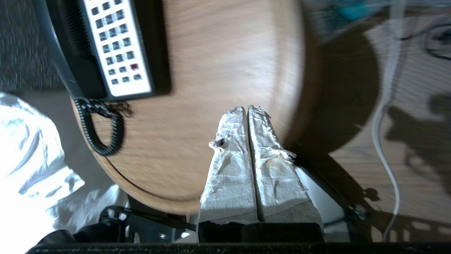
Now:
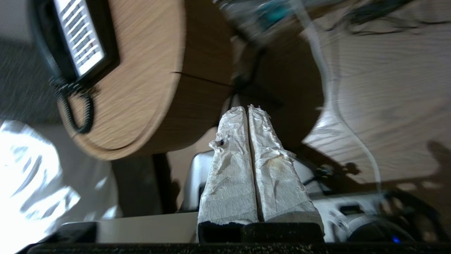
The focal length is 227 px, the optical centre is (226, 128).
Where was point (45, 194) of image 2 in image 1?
[45, 175]
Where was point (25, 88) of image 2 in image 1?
[16, 44]
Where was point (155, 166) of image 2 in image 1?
hidden
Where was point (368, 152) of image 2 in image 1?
[395, 184]
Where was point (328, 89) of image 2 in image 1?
[377, 109]
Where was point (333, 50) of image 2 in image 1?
[399, 67]
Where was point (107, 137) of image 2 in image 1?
[139, 173]
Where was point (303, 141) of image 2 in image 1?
[330, 154]
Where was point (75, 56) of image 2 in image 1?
[107, 69]
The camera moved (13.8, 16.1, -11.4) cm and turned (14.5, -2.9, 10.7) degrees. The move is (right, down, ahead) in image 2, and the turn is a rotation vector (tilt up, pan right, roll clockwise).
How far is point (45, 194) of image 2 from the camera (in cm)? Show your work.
Match in image 1: (45, 175)
Lens distortion: small
Without the rotation = (45, 175) rotated by (-14.5, 2.9, -10.7) degrees = (63, 272)
Shift in y = 272 - 194 = 78 px
Pixels from centre = 272 - 128 = 144 px
Depth = (focal length * move down - pixels from centre * move ahead) / shift = (227 * 16.1 - 144 * (-11.4)) / 78 = (3654.7 - (-1641.6)) / 78 = 5296.3 / 78 = 67.9 cm
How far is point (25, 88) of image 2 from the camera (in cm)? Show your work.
Match in image 1: (16, 44)
Lens distortion: small
Without the rotation = (16, 44) rotated by (-14.5, 2.9, -10.7) degrees = (38, 142)
Shift in y = 142 - 88 = 54 px
Pixels from centre = 142 - 128 = 14 px
Depth = (focal length * move down - pixels from centre * move ahead) / shift = (227 * 16.1 - 14 * (-11.4)) / 54 = (3654.7 - (-159.6)) / 54 = 3814.3 / 54 = 70.6 cm
